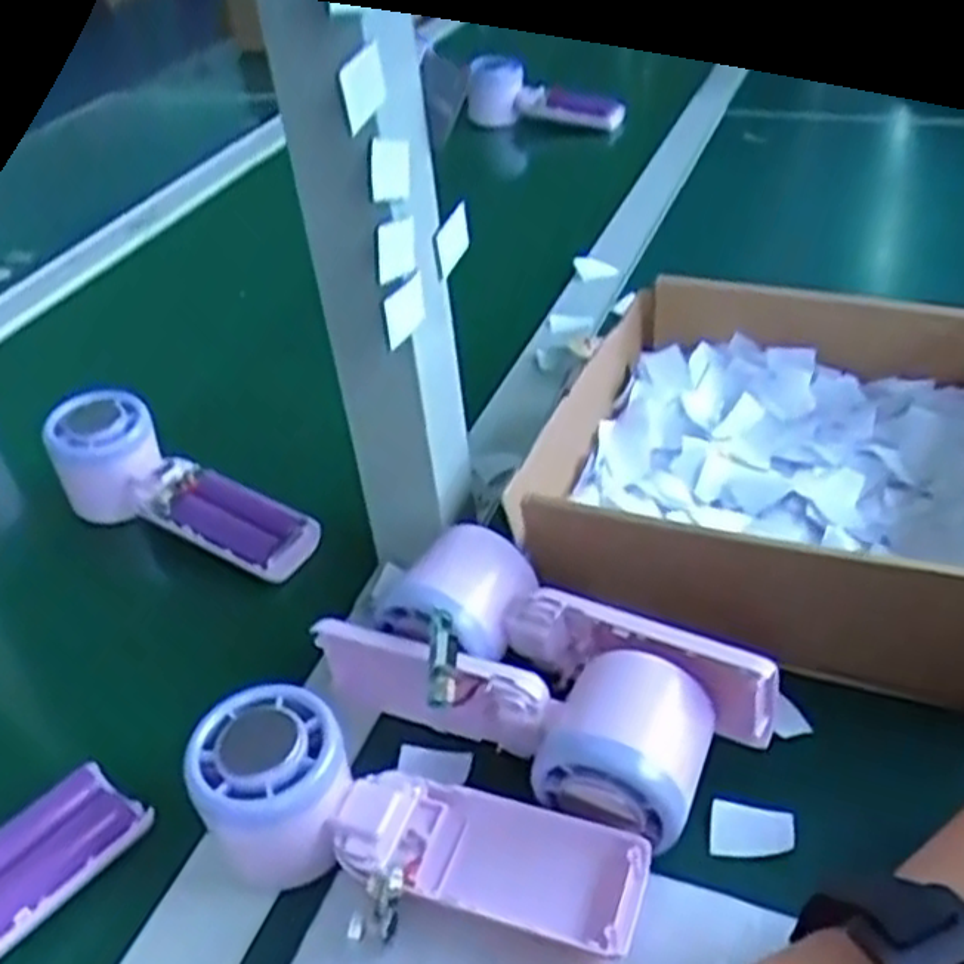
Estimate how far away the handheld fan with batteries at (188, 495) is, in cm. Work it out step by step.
Opposite edges: (48, 415), (286, 581)
True size ≈ 15.9 cm
Size in the image = √((286 - 48)² + (581 - 415)²) = 290 px
Focal length ≈ 970 px
Distance from the camera = focal length · true size / size in the image = 970 · 15.9 / 290 = 53.2 cm
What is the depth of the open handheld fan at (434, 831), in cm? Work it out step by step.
Opposite edges: (184, 751), (630, 947)
True size ≈ 16.9 cm
Size in the image = √((630 - 184)² + (947 - 751)²) = 487 px
Distance from the camera = focal length · true size / size in the image = 970 · 16.9 / 487 = 33.7 cm
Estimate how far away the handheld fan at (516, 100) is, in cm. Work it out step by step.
Opposite edges: (466, 100), (625, 107)
True size ≈ 16.6 cm
Size in the image = √((625 - 466)² + (107 - 100)²) = 159 px
Distance from the camera = focal length · true size / size in the image = 970 · 16.6 / 159 = 101.3 cm
